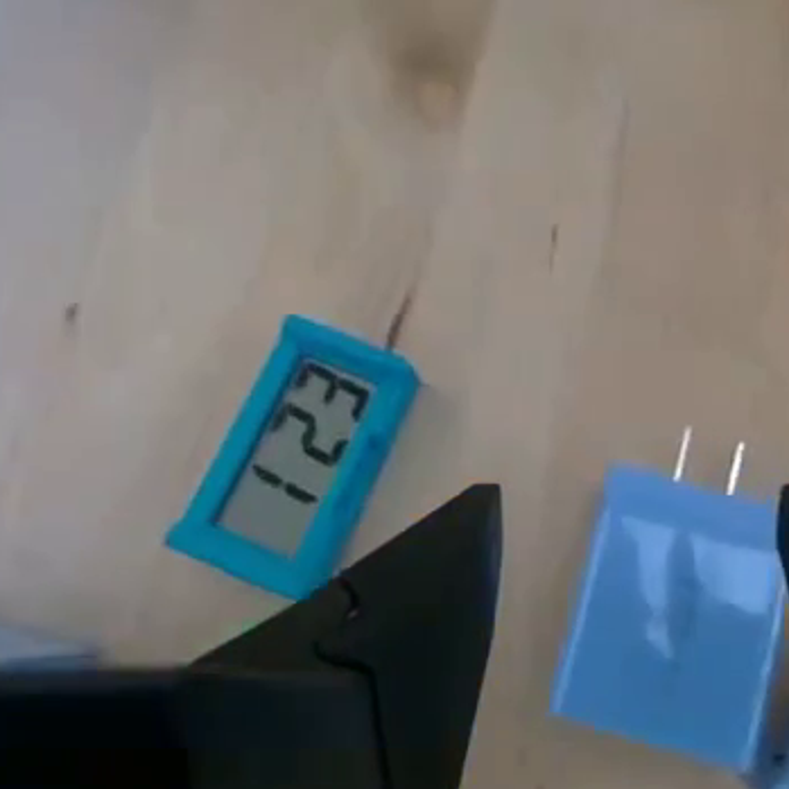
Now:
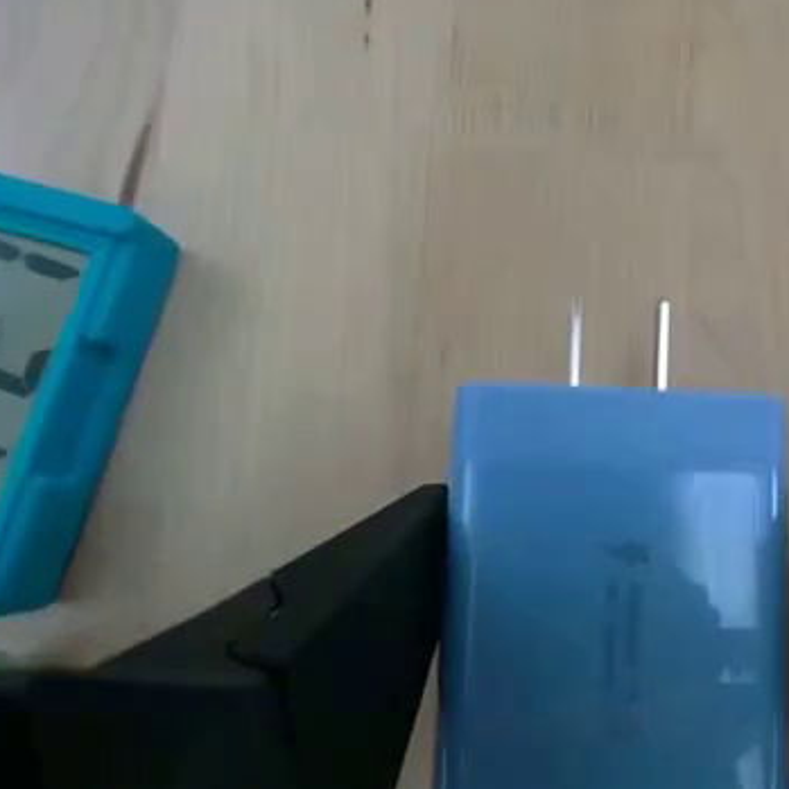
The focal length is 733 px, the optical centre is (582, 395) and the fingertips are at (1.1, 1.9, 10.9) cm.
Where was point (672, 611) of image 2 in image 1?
[713, 621]
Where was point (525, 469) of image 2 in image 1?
[639, 526]
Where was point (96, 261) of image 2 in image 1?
[381, 388]
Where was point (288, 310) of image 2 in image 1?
[484, 427]
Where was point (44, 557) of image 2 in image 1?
[325, 566]
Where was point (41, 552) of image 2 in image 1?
[325, 563]
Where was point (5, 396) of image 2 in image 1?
[318, 465]
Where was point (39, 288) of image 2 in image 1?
[345, 400]
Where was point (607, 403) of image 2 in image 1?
[694, 496]
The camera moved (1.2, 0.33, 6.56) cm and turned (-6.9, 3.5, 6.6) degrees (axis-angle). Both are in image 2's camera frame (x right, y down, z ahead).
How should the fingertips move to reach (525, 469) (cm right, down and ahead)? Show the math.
In image 1: (639, 526)
Lens distortion: small
Without the rotation = (639, 526) rotated by (6.9, -3.5, -6.6) degrees = (603, 432)
Disparity in x = 603 - 525 = 78 px
Pixels from centre = 603 - 582 = 21 px
Depth = (focal length × move right - pixels from centre × move ahead) / disparity = (733 × 1.2 - 21 × 6.56) / 78 = (879.6 - 137.76) / 78 = 741.84 / 78 = 9.5 cm
Right of the camera = (x - centre x) × depth / focal length = (525 - 582) × 9.5 / 733 = -0.7 cm
Down from the camera = (y - centre y) × depth / focal length = (469 - 395) × 9.5 / 733 = 1.0 cm
From the fingertips = (right, down, depth) - fingertips = (-0.7, 1.0, 9.5) - (1.1, 1.9, 10.9) = (-1.8, -0.9, -1.4) cm
Would closing now pinch that exact spot? maybe
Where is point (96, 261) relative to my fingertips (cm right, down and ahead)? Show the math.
In image 1: (381, 388)
Lens distortion: small
Without the rotation = (381, 388) rotated by (6.9, -3.5, -6.6) degrees = (326, 325)
Disparity in x = 326 - 96 = 230 px
Pixels from centre = 326 - 582 = -256 px
Depth = (focal length × move right - pixels from centre × move ahead) / disparity = (733 × 1.2 - (-256) × 6.56) / 230 = (879.6 - (-1679.36)) / 230 = 2558.96 / 230 = 11.1 cm
Right of the camera ≈ -7.5 cm
Down from the camera ≈ -2.1 cm
From the fingertips = (right, down, depth) - fingertips = (-7.5, -2.1, 11.1) - (1.1, 1.9, 10.9) = (-8.6, -4.0, 0.2) cm
Would closing now pinch that exact spot? no
